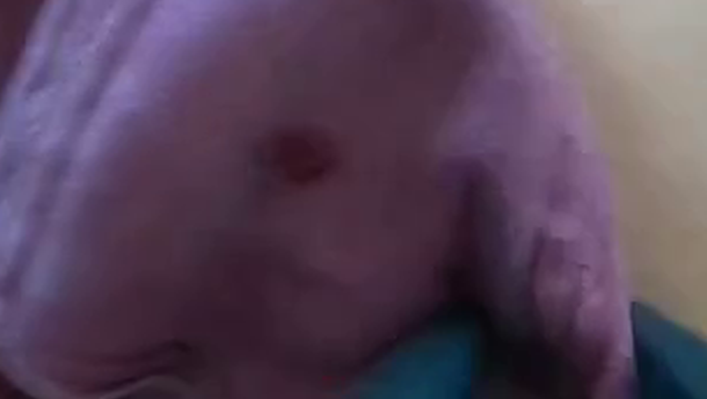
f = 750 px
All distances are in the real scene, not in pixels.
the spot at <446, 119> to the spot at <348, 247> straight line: 0.8 inches
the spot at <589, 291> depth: 3.4 inches
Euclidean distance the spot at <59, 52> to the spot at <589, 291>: 3.1 inches
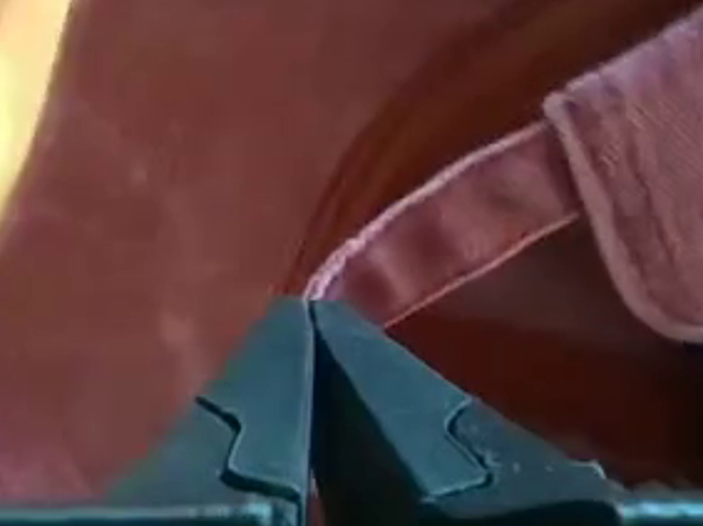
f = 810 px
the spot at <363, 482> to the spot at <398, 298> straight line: 1.8 inches
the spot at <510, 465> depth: 2.6 inches
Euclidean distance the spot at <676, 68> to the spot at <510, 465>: 2.8 inches
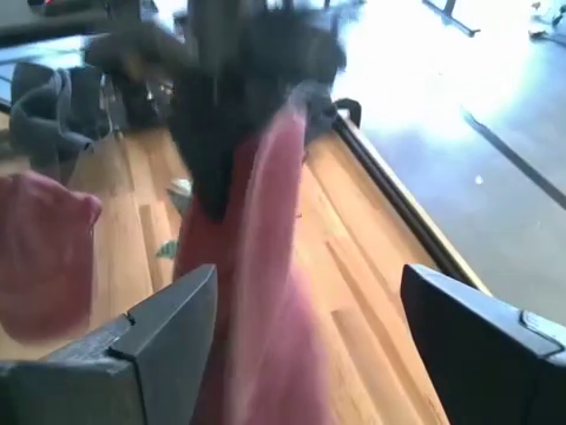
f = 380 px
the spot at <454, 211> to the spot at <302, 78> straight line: 69.0 inches
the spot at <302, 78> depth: 9.3 inches
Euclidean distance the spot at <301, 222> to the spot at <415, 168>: 60.4 inches
